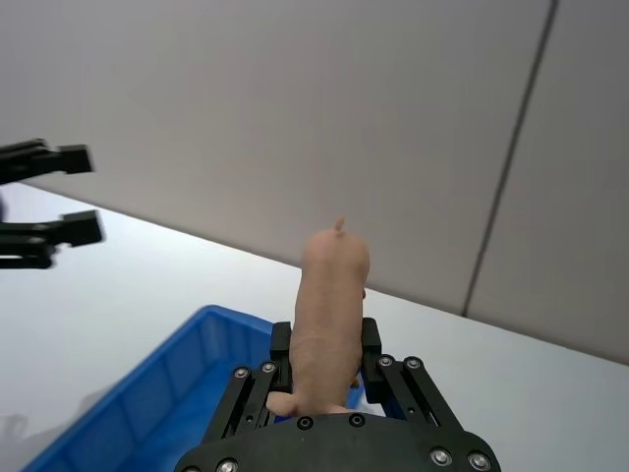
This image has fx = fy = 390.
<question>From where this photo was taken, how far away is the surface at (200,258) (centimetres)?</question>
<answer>57.9 cm.</answer>
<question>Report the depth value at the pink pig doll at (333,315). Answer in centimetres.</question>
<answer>14.9 cm.</answer>
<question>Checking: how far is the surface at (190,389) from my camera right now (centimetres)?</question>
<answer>37.8 cm.</answer>
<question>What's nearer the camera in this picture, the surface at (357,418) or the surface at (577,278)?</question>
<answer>The surface at (357,418).</answer>
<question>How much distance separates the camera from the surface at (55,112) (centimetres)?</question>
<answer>65.3 cm.</answer>
